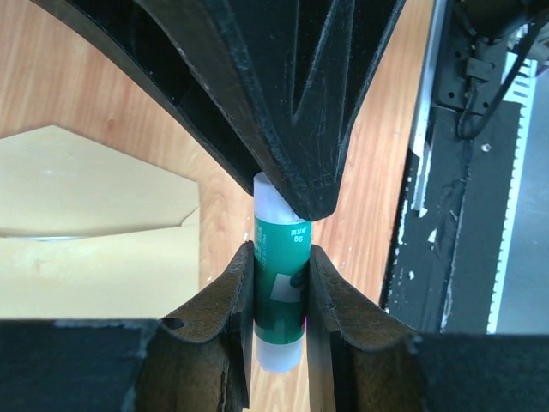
Give an estimate of the distance between the surface at (79, 250) and the glue stick @ (280, 296).
A: 22.8 centimeters
B: 39.3 centimeters

A

What's the distance between the surface at (142, 300) and the surface at (21, 55)?
A: 9.9 centimeters
B: 20.9 centimeters
C: 4.7 centimeters

B

I need to know which of the surface at (135, 297) and the glue stick @ (280, 296) is farther from the camera.
A: the glue stick @ (280, 296)
B: the surface at (135, 297)

B

which is deeper the surface at (441, 151) or the surface at (261, 81)
A: the surface at (261, 81)
B: the surface at (441, 151)

B

